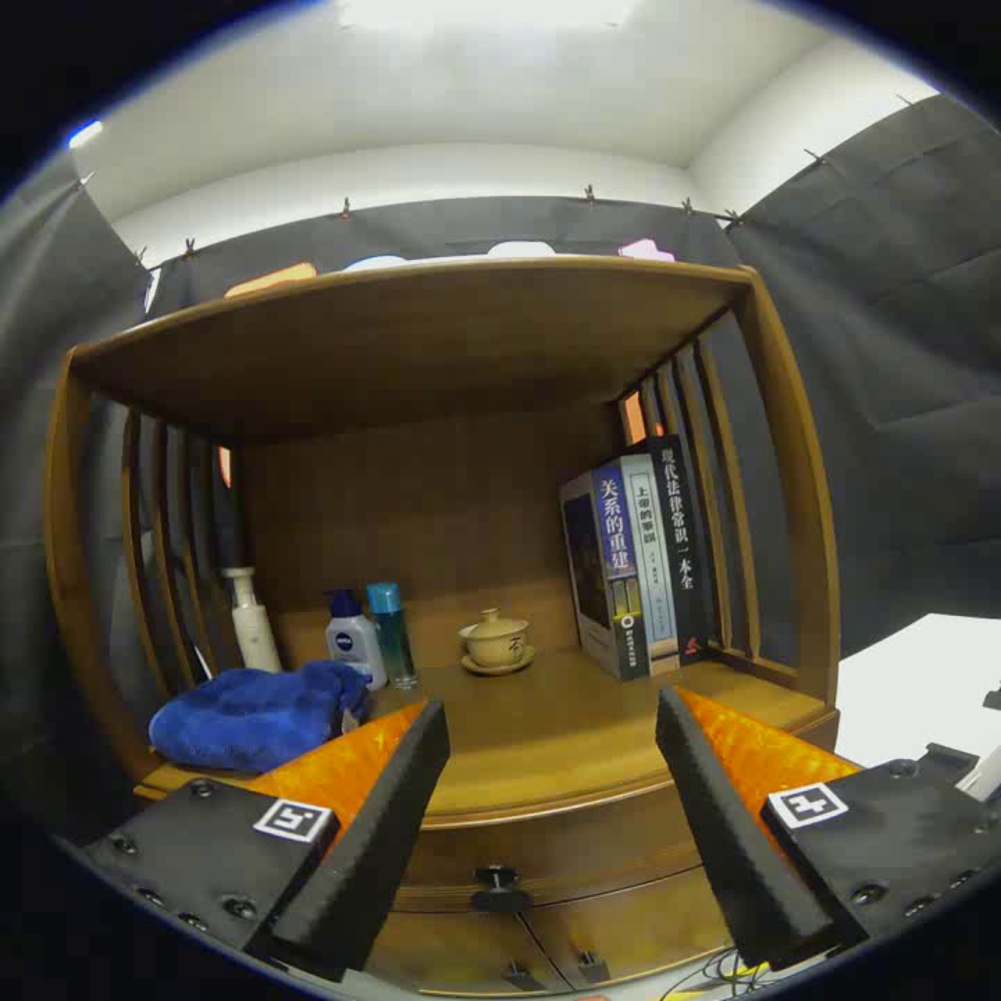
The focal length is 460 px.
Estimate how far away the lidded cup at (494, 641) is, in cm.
54.1
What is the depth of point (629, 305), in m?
0.32
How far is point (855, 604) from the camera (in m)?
0.99
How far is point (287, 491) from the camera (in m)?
0.55
